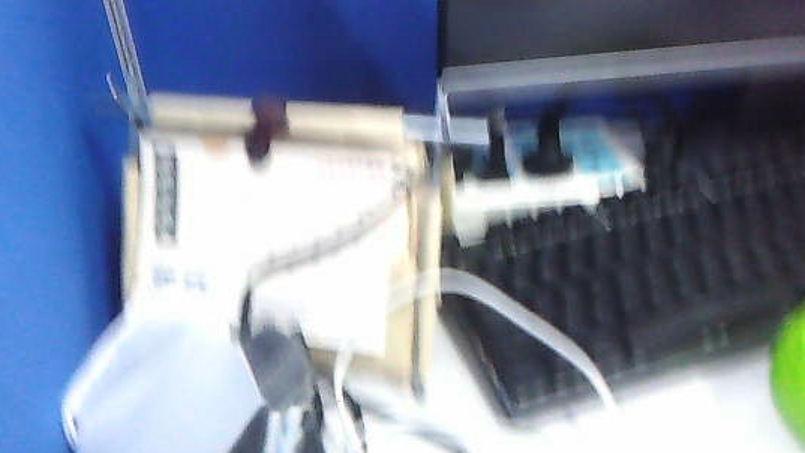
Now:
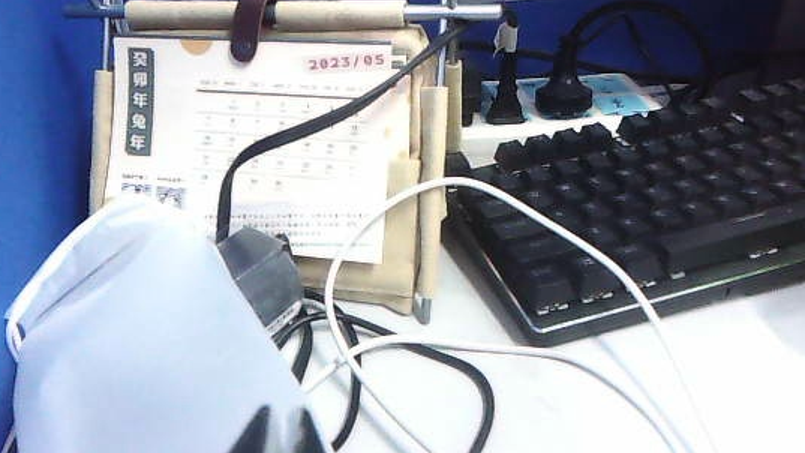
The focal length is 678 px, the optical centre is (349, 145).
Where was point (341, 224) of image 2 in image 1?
[348, 316]
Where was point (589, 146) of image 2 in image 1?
[569, 231]
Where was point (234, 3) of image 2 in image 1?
[250, 112]
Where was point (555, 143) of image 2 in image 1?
[539, 227]
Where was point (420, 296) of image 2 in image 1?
[417, 381]
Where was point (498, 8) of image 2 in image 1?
[489, 138]
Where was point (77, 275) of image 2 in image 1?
[119, 371]
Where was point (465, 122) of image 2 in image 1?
[458, 190]
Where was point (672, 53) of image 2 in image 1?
[651, 110]
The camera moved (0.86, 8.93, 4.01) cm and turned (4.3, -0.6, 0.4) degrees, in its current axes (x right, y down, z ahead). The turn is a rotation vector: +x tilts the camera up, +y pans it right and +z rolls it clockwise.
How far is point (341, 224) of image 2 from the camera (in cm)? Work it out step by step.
Same point in image 1: (348, 316)
Lens distortion: small
Without the rotation = (348, 316) rotated by (-4.3, 0.6, -0.4) degrees = (357, 371)
Disparity in y = 371 − 224 = 147 px
Pixels from centre = 371 − 145 = 226 px
Depth = (focal length × move down − pixels from centre × move ahead) ÷ disparity = (678 × 8.93 − 226 × 4.01) ÷ 147 = (6054.54 − 906.26) ÷ 147 = 5148.28 ÷ 147 = 35.0 cm
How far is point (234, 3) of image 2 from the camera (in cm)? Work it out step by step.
Same point in image 1: (250, 112)
Lens distortion: small
Without the rotation = (250, 112) rotated by (-4.3, 0.6, -0.4) degrees = (257, 164)
Disparity in y = 164 − 3 = 161 px
Pixels from centre = 164 − 145 = 19 px
Depth = (focal length × move down − pixels from centre × move ahead) ÷ disparity = (678 × 8.93 − 19 × 4.01) ÷ 161 = (6054.54 − 76.19) ÷ 161 = 5978.35 ÷ 161 = 37.1 cm
